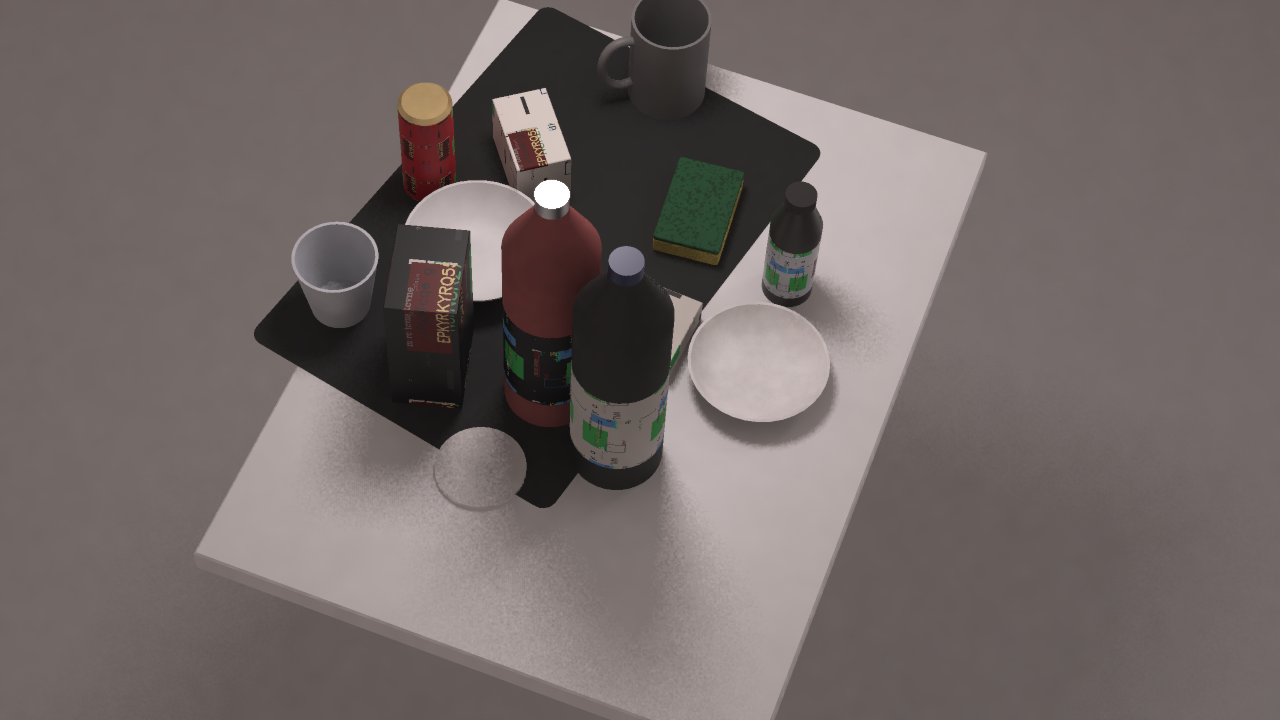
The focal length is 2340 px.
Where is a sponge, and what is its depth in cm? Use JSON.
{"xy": [698, 211], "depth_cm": 232.5}
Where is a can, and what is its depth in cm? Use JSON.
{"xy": [426, 139], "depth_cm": 225.6}
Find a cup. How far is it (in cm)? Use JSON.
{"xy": [336, 272], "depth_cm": 228.2}
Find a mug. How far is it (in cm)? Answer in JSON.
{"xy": [664, 57], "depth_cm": 233.3}
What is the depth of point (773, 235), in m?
2.219
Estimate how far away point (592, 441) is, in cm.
211.7
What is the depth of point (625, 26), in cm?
341.6
